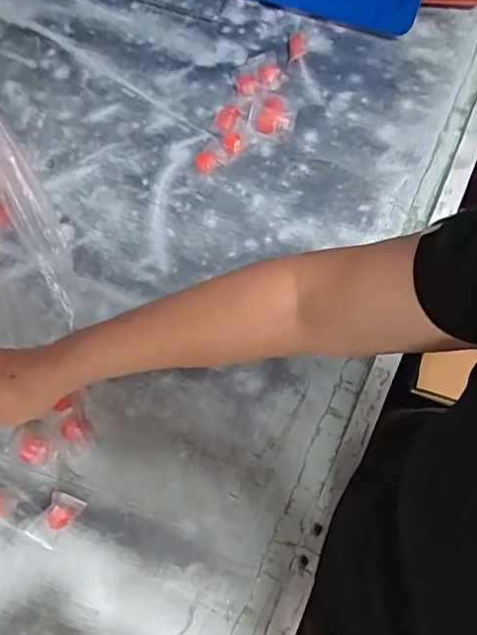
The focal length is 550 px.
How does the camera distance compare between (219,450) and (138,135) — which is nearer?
(219,450)

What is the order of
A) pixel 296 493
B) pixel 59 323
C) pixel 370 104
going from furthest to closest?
pixel 370 104
pixel 59 323
pixel 296 493

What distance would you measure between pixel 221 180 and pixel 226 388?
0.244 metres

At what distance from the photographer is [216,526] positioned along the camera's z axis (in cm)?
50.7

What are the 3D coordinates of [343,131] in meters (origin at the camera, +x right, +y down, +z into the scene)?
(0.122, -0.213, 0.661)

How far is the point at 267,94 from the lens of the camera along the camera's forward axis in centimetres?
67.4

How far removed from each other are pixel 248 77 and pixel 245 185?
0.140 m

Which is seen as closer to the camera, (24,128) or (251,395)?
(251,395)

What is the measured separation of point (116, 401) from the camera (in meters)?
0.550

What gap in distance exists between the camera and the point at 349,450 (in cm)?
52.4

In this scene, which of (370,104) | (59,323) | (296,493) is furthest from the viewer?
(370,104)

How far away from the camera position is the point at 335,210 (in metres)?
0.628

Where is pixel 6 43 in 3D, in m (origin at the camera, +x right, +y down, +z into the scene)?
(-0.291, -0.339, 0.719)

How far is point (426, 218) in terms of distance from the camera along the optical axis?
619mm

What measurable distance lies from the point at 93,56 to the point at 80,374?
0.445 meters

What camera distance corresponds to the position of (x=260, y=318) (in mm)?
434

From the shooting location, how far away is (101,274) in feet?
1.987

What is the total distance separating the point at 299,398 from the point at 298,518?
0.117 meters

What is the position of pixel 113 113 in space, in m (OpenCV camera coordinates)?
(-0.151, -0.241, 0.681)

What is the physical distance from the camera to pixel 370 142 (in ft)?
2.157

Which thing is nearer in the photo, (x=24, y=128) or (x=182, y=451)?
(x=182, y=451)

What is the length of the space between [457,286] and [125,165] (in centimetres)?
46.1
